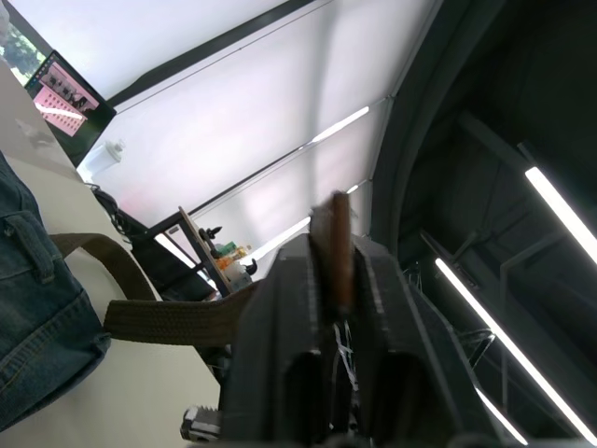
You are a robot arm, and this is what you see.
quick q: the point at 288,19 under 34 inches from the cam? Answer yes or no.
No.
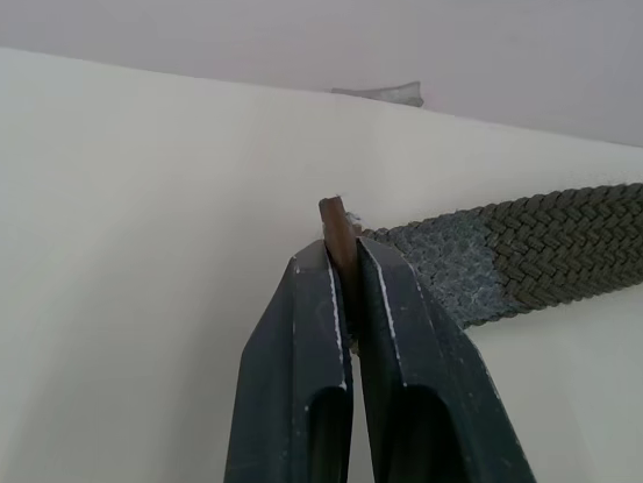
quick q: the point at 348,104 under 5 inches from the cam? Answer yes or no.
No.
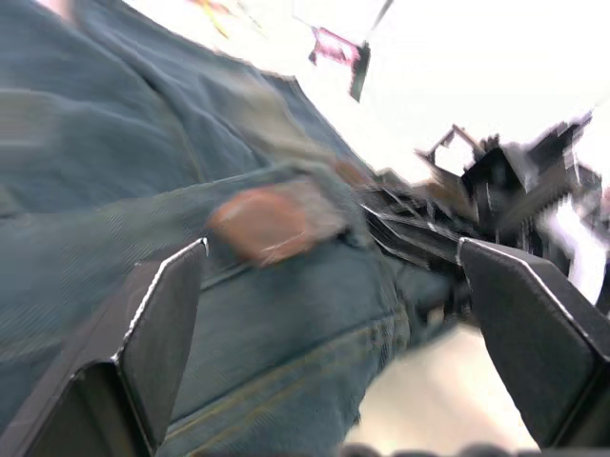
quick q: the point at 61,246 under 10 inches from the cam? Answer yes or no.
Yes.
